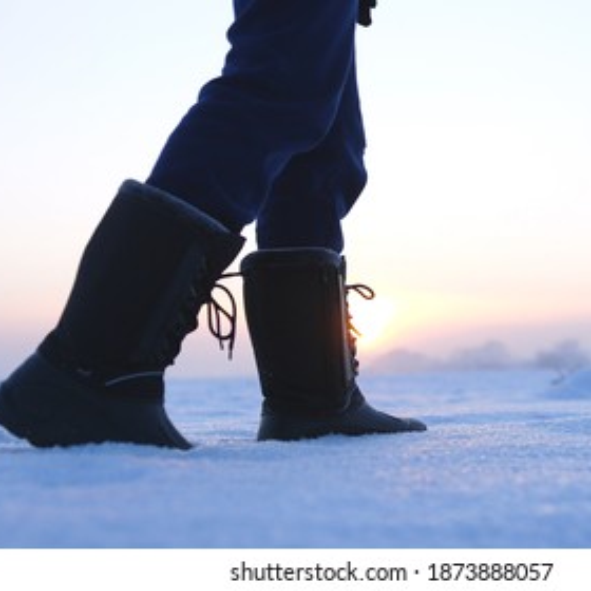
(1) What is the maximum extent of the dark winter boot @ (121, 328)?
[1] 0.35m [2] 0.58m
Solution: [1] 0.35m
(2) Measure the boot cuff @ (172, 207) for me, longest side.
[1] 0.32m [2] 0.64m [3] 0.16m
Solution: [3] 0.16m
(3) Please compute the straight-line distance between the boot sole @ (74, 410) and the dark winter boot @ (121, 328).
[1] 0.22m [2] 0.12m
Solution: [2] 0.12m
